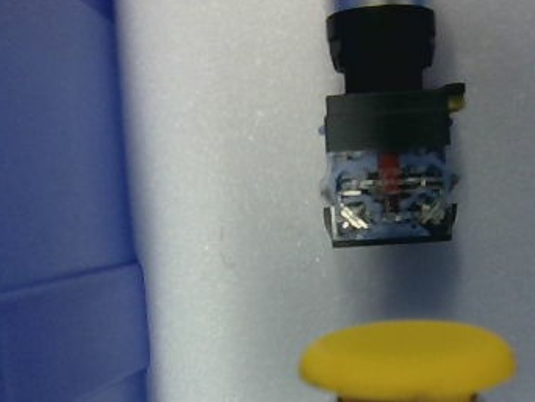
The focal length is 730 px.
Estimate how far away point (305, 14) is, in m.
0.214
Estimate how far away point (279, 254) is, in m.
0.223
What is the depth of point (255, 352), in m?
0.228
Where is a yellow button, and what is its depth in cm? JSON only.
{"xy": [398, 368], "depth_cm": 12.7}
